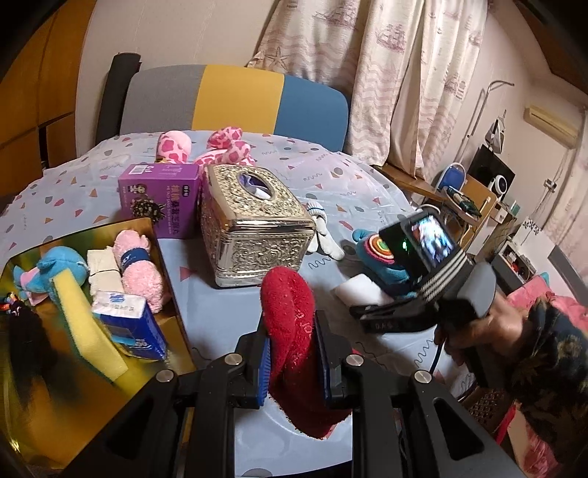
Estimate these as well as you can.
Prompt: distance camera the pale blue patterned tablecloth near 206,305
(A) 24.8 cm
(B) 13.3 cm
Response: A

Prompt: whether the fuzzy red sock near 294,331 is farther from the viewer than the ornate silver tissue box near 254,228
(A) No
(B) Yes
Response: A

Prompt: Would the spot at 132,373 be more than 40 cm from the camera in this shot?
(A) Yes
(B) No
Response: B

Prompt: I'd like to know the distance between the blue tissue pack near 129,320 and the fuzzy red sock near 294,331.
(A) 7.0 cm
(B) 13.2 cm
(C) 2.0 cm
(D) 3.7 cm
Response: B

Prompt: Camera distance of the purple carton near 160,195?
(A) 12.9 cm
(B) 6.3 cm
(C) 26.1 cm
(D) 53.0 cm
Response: C

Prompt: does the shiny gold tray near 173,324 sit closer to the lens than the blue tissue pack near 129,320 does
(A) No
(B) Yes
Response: A

